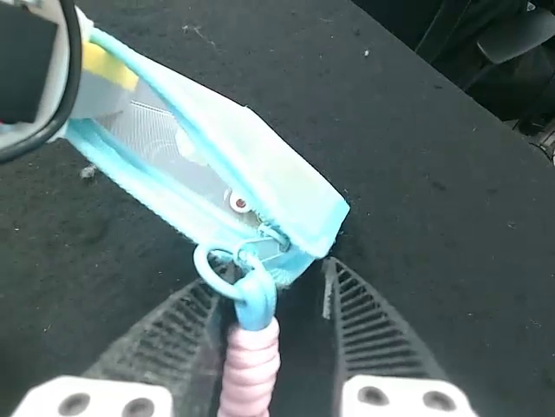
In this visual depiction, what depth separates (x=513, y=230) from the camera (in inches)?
13.31

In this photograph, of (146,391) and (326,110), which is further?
(326,110)

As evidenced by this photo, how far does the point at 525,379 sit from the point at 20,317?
1.130ft

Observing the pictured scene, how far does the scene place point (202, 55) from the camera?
0.356m

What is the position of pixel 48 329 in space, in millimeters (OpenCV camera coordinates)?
(-135, 75, 238)

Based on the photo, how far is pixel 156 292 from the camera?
0.850ft

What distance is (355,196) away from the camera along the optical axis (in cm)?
32.2

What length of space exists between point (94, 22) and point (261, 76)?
0.153 meters

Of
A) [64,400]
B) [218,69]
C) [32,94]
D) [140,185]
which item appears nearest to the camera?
[64,400]

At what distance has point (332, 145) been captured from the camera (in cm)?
34.1

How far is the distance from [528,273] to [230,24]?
13.53 inches

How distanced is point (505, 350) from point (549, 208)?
147 mm

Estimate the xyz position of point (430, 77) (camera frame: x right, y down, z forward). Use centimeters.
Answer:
(16.1, -13.0, 40.1)

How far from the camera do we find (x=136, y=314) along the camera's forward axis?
0.251m

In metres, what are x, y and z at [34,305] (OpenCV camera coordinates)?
(-0.146, 0.061, 0.243)

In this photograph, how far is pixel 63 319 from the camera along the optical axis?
0.242 m

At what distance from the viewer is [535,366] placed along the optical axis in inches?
11.41

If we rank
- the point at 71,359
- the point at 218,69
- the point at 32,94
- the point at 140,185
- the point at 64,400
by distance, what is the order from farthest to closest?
the point at 218,69 > the point at 71,359 > the point at 140,185 > the point at 32,94 > the point at 64,400

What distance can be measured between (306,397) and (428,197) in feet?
0.629

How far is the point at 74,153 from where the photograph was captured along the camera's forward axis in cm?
29.0

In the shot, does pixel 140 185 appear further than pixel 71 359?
No

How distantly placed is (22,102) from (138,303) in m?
0.174

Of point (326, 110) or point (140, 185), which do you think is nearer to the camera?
point (140, 185)
